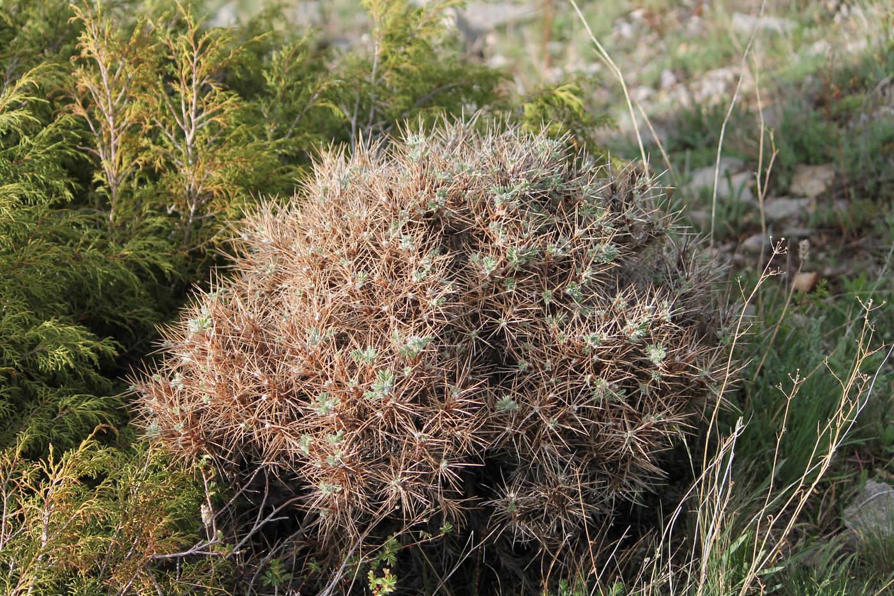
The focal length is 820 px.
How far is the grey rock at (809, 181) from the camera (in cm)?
525.8
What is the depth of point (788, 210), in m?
5.137
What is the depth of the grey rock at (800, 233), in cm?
493.8
